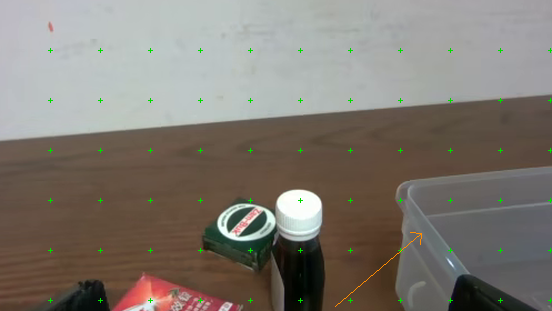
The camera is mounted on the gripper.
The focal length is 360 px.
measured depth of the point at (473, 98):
665 mm
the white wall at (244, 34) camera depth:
546 mm
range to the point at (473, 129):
576 mm
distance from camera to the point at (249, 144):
547 mm
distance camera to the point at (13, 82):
529 mm
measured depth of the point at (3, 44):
503 mm
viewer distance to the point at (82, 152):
537 mm
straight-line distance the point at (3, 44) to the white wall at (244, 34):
341 mm
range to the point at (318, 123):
606 mm
